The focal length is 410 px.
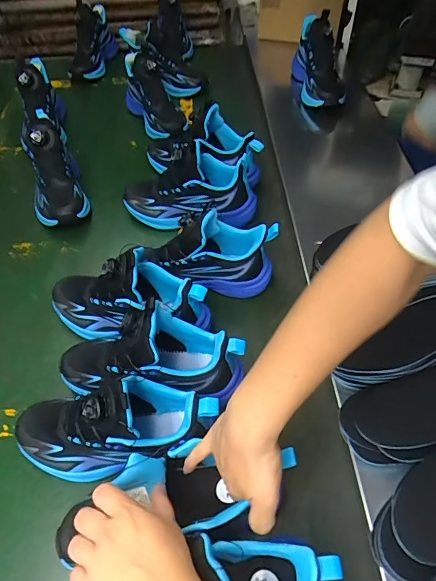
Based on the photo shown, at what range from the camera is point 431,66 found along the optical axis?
105.3 centimetres

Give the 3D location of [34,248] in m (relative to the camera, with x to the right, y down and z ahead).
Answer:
(-0.307, -0.070, 0.691)

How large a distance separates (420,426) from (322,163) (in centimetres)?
114.4

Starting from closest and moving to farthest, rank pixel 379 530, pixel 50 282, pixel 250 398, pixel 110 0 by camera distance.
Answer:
pixel 250 398, pixel 379 530, pixel 50 282, pixel 110 0

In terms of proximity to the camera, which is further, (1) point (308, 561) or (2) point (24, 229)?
(2) point (24, 229)

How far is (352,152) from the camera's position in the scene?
135.5cm

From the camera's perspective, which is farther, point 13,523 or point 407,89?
point 407,89

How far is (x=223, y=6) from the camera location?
1.106 m

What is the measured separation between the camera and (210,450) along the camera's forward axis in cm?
38.4

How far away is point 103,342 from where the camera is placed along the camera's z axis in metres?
0.528

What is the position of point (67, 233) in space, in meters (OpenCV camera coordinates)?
(-0.253, -0.096, 0.695)

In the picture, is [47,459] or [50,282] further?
[50,282]

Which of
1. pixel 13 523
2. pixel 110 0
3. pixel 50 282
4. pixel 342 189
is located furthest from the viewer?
pixel 342 189

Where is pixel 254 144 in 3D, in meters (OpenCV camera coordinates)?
(0.058, -0.236, 0.667)

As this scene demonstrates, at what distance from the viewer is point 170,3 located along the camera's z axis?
3.254 ft

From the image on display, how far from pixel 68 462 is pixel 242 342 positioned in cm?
22.9

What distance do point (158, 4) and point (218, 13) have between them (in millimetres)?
172

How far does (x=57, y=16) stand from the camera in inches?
45.01

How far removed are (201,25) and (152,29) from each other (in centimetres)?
30.8

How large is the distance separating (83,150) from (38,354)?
656 millimetres

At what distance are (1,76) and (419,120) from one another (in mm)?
1089

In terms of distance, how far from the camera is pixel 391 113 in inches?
44.75

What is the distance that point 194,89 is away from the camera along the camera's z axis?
0.922m
